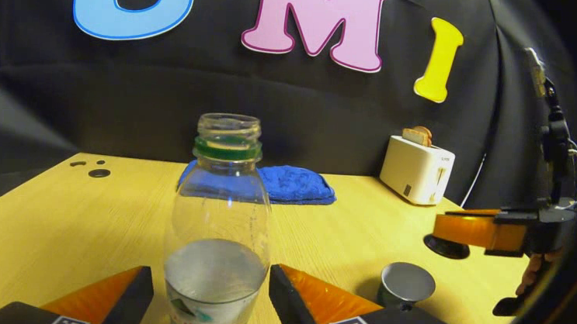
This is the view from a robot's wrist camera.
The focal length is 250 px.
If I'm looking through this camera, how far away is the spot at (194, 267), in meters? approx. 0.111 m
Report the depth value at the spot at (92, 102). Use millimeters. approx. 416 mm
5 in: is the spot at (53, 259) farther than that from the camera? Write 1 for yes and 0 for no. 1
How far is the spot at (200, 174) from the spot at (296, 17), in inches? approx. 20.1 in
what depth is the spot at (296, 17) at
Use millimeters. approx. 457 mm
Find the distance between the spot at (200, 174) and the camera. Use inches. approx. 3.9 in
